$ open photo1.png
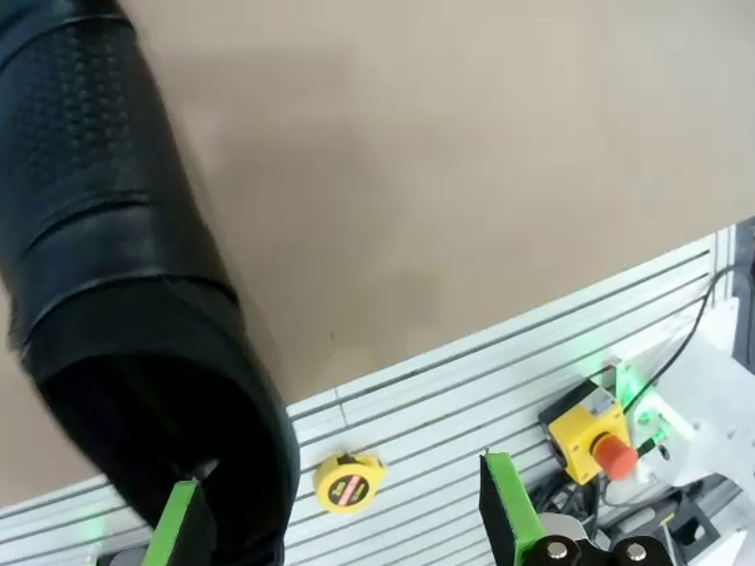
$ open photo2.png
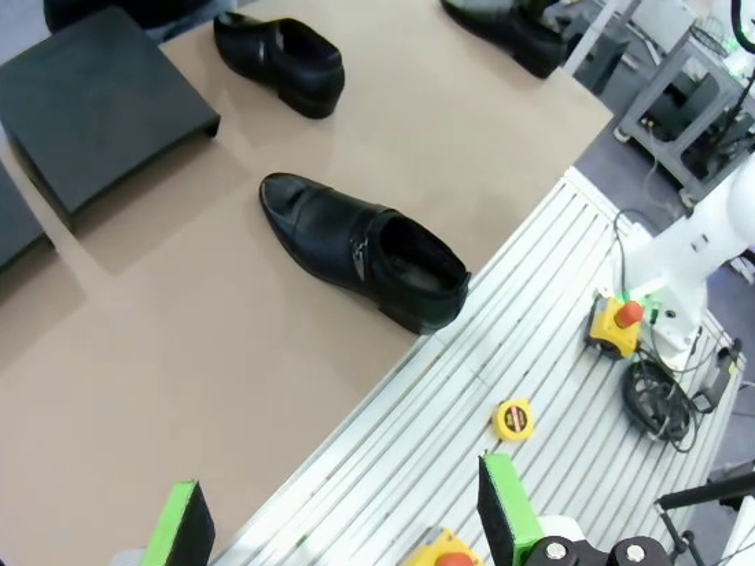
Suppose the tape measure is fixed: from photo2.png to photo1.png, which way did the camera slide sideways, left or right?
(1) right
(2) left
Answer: (1)
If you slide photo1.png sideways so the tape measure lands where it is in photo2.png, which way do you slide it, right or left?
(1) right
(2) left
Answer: (1)
